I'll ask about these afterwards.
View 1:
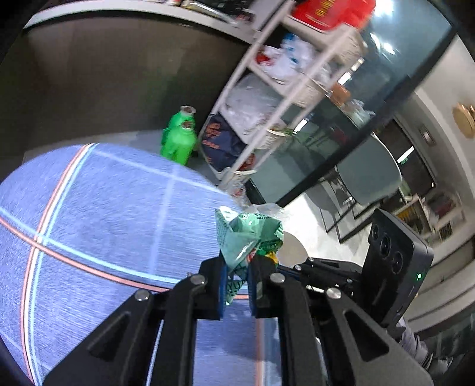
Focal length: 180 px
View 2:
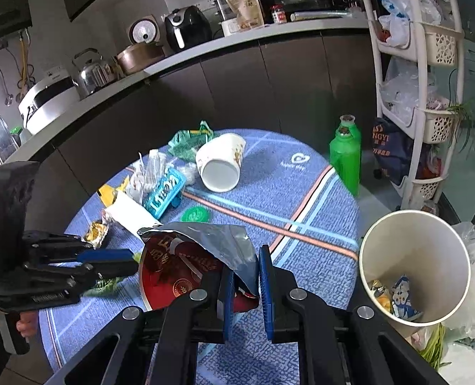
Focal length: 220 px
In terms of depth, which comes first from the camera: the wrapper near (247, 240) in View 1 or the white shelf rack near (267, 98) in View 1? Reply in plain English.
The wrapper is nearer the lens.
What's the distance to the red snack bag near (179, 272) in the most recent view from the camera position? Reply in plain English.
I'd estimate 5.1 inches.
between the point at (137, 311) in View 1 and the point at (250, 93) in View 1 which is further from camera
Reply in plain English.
My answer is the point at (250, 93) in View 1.
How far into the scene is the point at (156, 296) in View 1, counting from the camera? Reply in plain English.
That's 2.7 inches.
